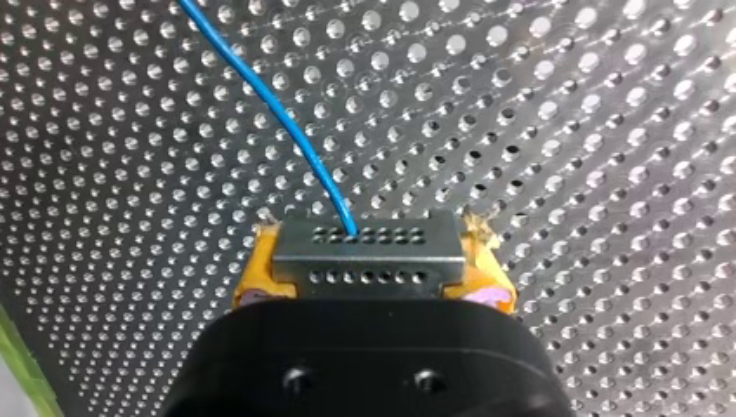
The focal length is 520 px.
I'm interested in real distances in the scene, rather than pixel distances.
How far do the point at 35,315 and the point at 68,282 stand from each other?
0.07 meters

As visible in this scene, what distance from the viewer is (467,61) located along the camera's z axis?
0.860 ft

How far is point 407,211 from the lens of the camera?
312 millimetres

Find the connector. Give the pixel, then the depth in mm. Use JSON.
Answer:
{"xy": [365, 252], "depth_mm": 116}

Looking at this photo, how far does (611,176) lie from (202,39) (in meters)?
0.24

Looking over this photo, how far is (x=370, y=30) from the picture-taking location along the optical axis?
269 mm

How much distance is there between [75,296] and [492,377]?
45.3cm

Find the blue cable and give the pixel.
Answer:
(283, 115)

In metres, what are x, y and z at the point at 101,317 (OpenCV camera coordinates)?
(-0.227, 0.079, 0.444)

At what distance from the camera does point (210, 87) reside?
1.021ft

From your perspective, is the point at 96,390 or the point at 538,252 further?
the point at 96,390

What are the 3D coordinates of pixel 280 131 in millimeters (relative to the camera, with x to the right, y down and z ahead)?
(-54, -55, 314)

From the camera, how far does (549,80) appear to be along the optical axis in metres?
0.26

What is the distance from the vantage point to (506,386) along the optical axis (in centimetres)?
7.3

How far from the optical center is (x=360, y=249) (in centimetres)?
11.7

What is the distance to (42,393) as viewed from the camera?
0.52 m

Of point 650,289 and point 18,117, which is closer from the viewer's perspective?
point 650,289

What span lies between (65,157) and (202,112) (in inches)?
4.98
